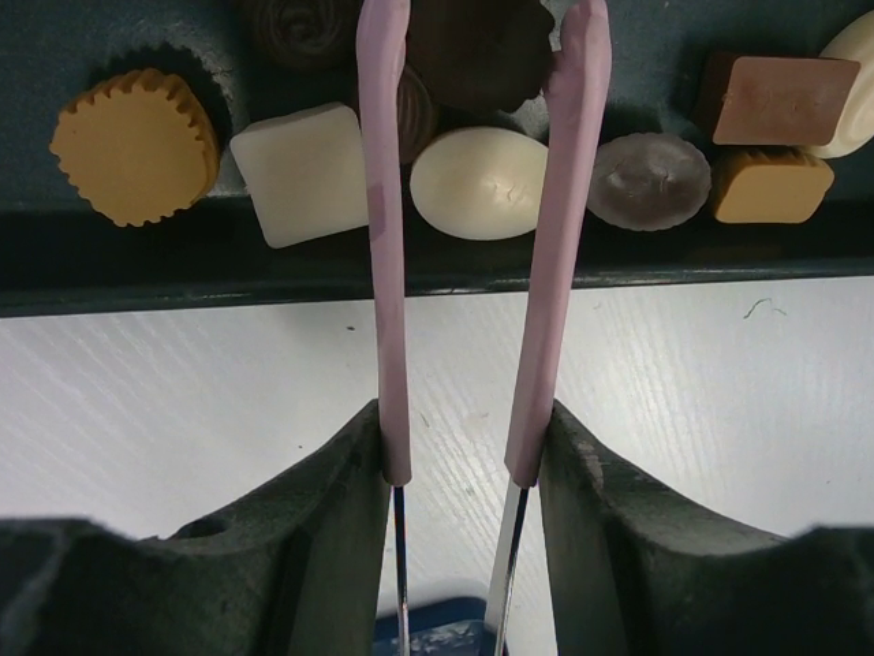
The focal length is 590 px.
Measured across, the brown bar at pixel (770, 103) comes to 0.8 in.
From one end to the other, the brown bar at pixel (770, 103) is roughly 1.5 in.
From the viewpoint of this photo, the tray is 5.0 in away.
